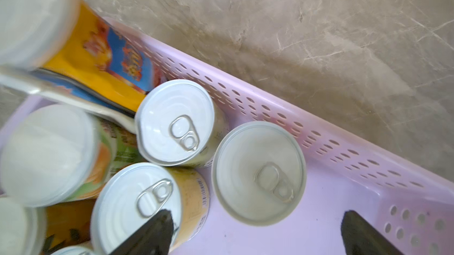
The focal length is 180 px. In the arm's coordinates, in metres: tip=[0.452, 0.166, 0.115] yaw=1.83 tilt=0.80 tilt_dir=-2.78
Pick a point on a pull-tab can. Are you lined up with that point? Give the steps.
Pull-tab can: pixel (259, 173)
Going straight down, the gripper lands at: (259, 208)
Offset right in the image ≈ 0.000 m
Offset up in the image ≈ 0.023 m
Image right, in the arm's axes = (cos(yaw), sin(yaw)) = (cos(1.83), sin(1.83)) = (-0.256, 0.967)
Image up, in the arm's axes = (-sin(yaw), cos(yaw)) = (-0.967, -0.256)
Move = offset right × image right + offset up × image up = 0.000 × (-0.256, 0.967) + 0.023 × (-0.967, -0.256) = (-0.022, -0.006) m
New position = tip + move = (0.452, 0.166) + (-0.022, -0.006) = (0.430, 0.160) m
Length of the move = √((-0.022)² + (-0.006)²) = 0.023 m
Lined up (within 0.02 m)? 0.023 ≥ 0.02, so no
